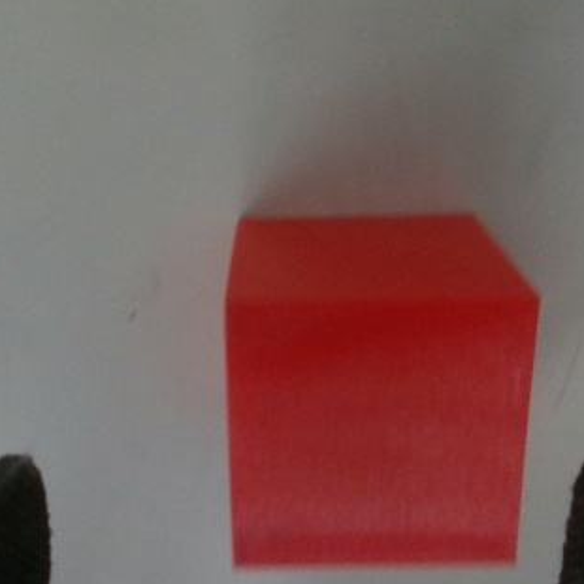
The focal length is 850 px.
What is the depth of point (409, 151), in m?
0.172
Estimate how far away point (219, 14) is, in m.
0.163
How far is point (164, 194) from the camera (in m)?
0.176
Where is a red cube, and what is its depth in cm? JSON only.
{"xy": [381, 389], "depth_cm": 12.9}
